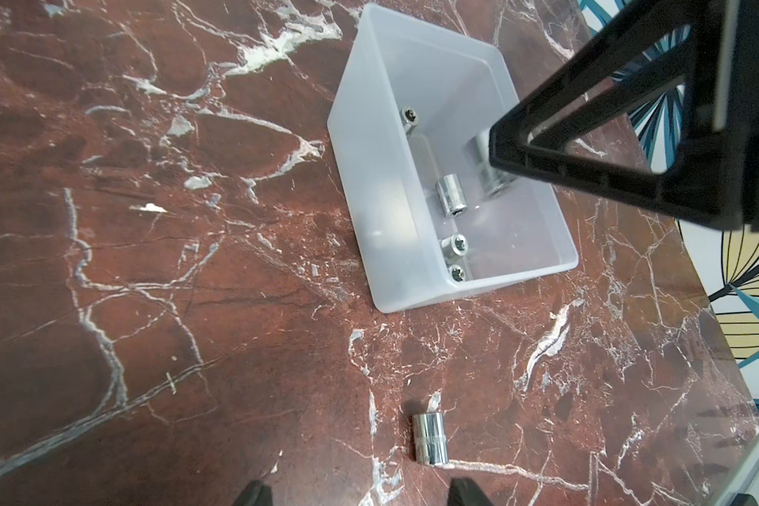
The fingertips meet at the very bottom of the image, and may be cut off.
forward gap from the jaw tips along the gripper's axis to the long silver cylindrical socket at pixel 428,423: 0.080 meters
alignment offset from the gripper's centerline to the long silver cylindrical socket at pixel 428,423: 0.038 meters right, 0.058 meters down
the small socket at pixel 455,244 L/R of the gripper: right
